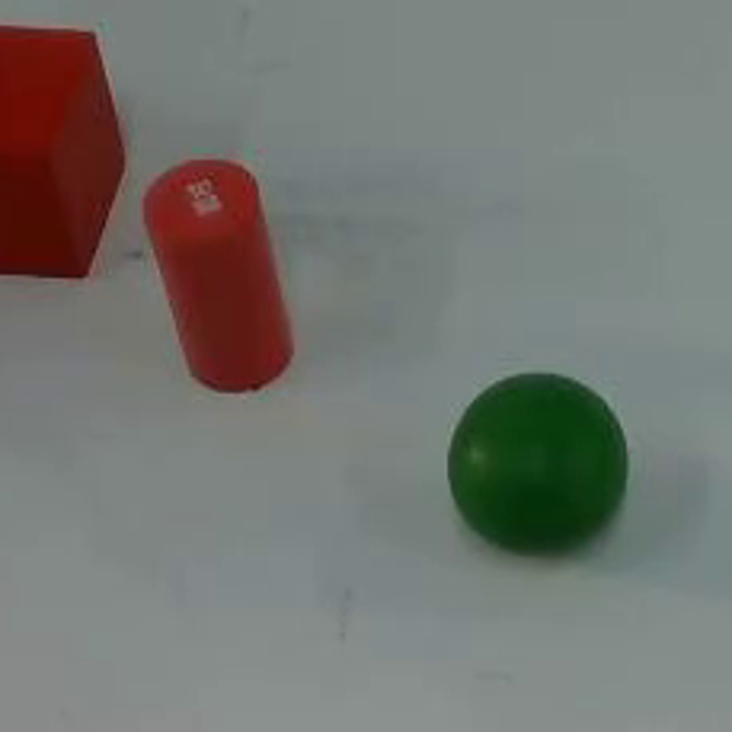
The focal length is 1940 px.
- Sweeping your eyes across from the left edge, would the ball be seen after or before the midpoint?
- After
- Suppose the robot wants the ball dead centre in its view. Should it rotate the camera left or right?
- Right
